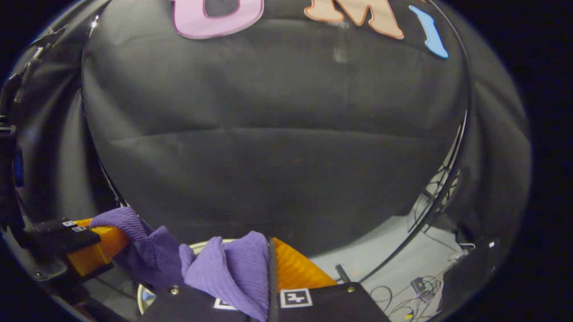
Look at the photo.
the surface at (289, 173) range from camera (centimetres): 51.3
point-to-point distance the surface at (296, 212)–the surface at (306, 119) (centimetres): 34.1
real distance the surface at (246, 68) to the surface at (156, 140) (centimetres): 31.9
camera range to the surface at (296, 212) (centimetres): 58.8
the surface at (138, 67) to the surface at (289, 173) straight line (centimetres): 55.8
